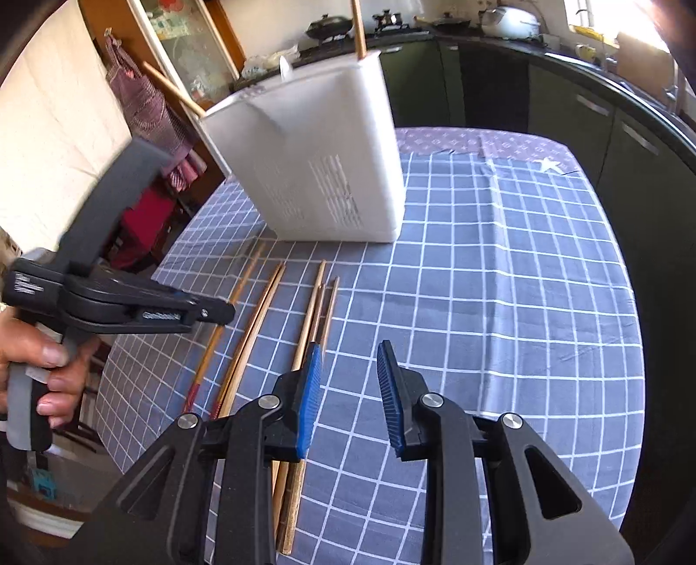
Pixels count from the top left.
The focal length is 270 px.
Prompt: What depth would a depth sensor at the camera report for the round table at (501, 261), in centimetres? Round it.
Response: 20

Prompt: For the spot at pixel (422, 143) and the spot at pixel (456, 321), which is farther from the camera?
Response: spot at pixel (422, 143)

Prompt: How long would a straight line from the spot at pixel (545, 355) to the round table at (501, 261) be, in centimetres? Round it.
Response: 9

